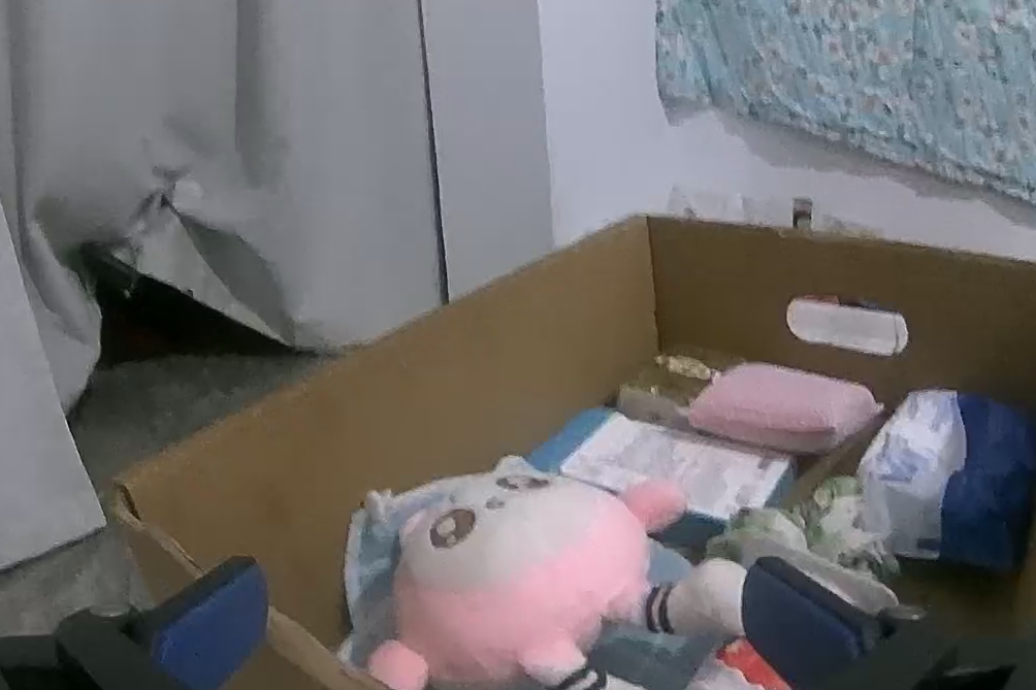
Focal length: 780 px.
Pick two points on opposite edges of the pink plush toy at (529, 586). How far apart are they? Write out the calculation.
Actual size ~ 9.6 cm
Edge pixels: (400, 547), (685, 635)
Size in the image = sqrt((685 - 400)**2 + (635 - 547)**2) = 298 px
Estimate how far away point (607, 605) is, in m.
0.232
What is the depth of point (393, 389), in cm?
31.4
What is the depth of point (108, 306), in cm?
156.1
